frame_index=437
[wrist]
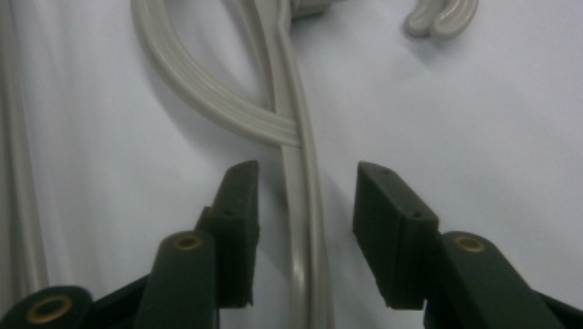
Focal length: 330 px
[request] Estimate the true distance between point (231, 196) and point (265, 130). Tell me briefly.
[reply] ~3.2 cm
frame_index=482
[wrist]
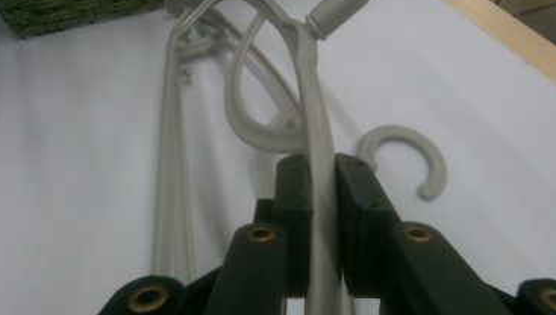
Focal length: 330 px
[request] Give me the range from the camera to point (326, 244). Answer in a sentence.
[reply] It's 8.3 cm away.
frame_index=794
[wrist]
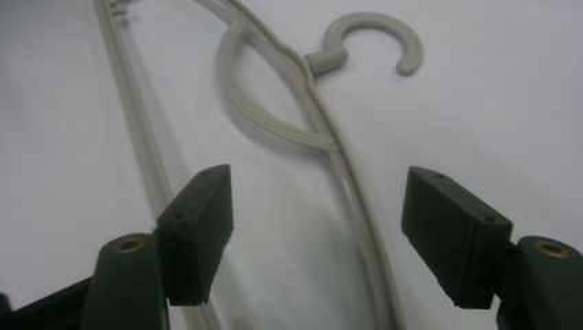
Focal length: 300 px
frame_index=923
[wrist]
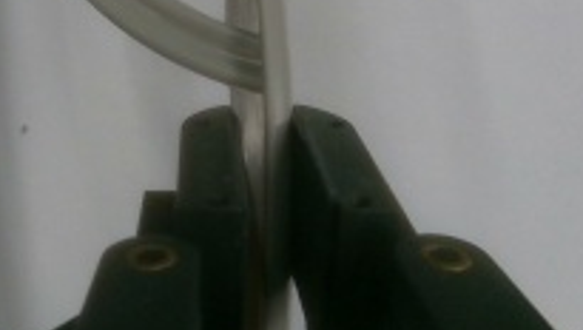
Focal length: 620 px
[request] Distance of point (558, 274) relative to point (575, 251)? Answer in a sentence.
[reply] I'd say 1.6 cm.
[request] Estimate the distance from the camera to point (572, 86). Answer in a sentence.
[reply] The camera is 32.1 cm from point (572, 86).
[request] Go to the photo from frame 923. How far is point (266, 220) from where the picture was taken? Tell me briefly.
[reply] 9.1 cm from the camera.
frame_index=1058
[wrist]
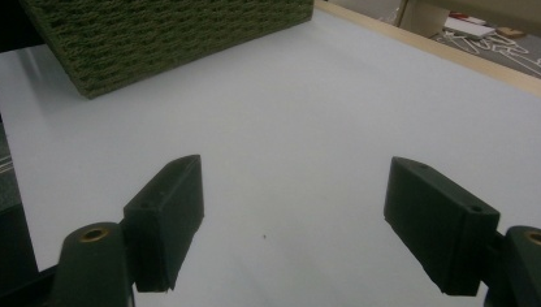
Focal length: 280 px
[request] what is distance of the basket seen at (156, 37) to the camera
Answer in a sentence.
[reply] I'd say 34.0 cm.
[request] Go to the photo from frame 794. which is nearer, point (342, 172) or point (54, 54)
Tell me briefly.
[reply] Point (342, 172), it seems.
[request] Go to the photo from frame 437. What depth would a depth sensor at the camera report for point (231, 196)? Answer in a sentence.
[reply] Its depth is about 7.5 cm.
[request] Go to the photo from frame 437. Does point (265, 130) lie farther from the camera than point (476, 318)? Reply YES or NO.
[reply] YES
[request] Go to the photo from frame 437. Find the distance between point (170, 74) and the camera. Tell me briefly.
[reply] Maybe 10.9 cm.
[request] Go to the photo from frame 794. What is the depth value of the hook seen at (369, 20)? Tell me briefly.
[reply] Looks like 21.0 cm.
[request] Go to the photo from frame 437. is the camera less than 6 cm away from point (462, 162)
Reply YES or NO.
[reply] NO
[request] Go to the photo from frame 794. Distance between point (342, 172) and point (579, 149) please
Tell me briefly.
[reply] Around 12.9 cm, point to point.
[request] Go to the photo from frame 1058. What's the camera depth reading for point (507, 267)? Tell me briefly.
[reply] 6.1 cm, roughly.
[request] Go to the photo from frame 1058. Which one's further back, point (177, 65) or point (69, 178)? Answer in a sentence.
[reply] It's point (177, 65).
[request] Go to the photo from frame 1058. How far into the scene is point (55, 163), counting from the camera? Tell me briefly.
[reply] Close to 26.0 cm.
